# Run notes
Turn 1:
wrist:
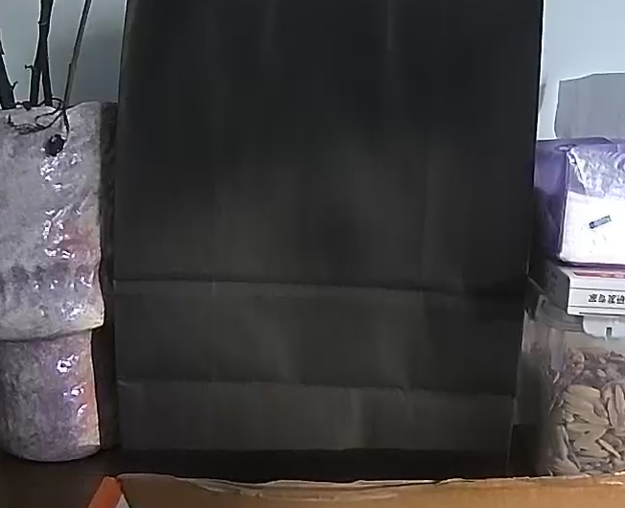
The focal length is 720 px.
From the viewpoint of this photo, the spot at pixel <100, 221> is 45.0 centimetres away.
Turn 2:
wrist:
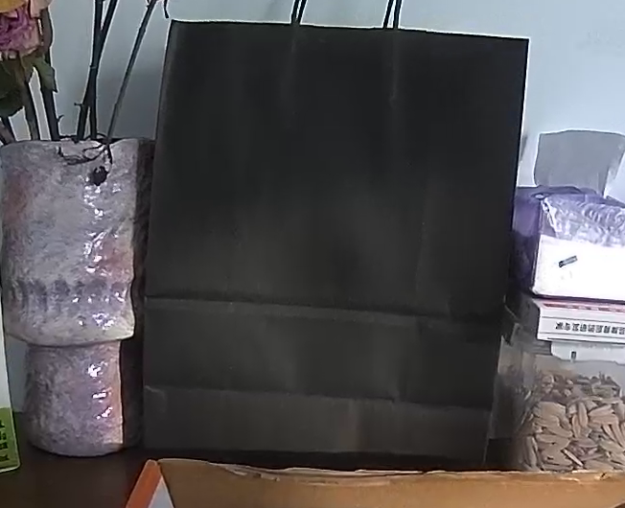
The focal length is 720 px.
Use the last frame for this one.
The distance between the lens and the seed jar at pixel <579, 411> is 48.2 centimetres.
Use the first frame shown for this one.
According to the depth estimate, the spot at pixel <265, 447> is 44.4 centimetres from the camera.
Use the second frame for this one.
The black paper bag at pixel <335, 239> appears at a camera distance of 49.5 centimetres.
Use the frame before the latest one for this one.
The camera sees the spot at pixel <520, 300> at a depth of 41.1 centimetres.
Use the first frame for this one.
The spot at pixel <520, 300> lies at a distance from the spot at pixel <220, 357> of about 18.6 centimetres.
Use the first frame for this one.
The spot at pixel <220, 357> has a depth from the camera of 44.2 centimetres.
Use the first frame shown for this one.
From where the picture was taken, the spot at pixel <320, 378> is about 43.8 centimetres away.
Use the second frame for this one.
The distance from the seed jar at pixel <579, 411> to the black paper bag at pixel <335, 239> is 21.5 centimetres.
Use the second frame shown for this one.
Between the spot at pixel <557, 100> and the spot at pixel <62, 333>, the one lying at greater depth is the spot at pixel <557, 100>.
